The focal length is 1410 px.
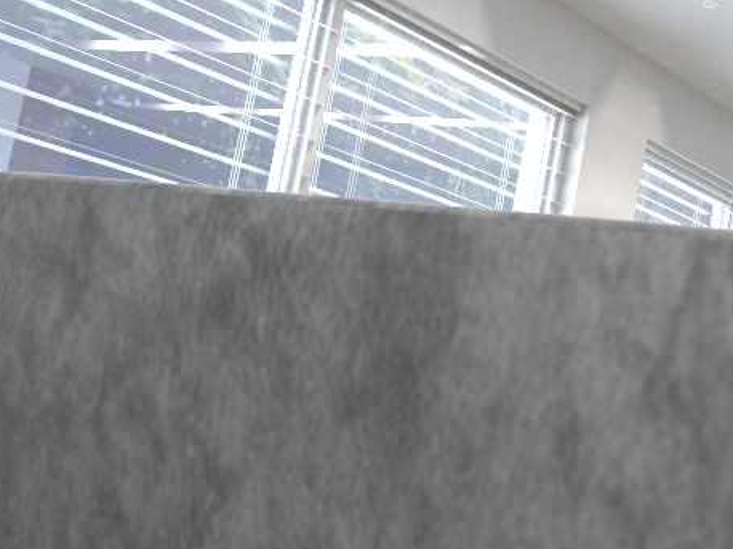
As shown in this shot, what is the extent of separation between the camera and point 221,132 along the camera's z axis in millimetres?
4980

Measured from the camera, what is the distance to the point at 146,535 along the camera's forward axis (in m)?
0.45

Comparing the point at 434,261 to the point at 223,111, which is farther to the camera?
the point at 223,111

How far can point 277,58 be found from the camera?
516 centimetres

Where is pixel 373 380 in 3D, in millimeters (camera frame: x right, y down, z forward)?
(2, 29, 390)

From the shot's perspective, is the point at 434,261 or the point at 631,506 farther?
the point at 434,261

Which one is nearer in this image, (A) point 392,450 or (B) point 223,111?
(A) point 392,450

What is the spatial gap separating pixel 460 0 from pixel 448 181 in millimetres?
809

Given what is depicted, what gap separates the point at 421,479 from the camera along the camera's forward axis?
377 mm

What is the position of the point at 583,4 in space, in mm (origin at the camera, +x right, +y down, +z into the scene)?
(984, -1226, 6319)

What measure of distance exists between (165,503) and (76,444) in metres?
0.05

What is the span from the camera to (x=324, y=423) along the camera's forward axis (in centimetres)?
40

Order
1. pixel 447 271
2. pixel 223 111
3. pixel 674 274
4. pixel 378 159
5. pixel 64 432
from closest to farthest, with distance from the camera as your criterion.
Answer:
1. pixel 674 274
2. pixel 447 271
3. pixel 64 432
4. pixel 223 111
5. pixel 378 159

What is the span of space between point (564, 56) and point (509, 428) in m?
6.21

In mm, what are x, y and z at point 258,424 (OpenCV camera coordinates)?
(-31, 44, 421)

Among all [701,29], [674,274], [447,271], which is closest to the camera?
[674,274]

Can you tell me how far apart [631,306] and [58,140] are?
4238mm

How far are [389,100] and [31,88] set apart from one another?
5.86 feet

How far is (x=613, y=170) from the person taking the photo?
690 centimetres

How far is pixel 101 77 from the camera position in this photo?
4527 mm

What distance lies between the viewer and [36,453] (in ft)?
1.63

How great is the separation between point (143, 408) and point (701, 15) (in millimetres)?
6004

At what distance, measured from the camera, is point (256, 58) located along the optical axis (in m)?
5.07
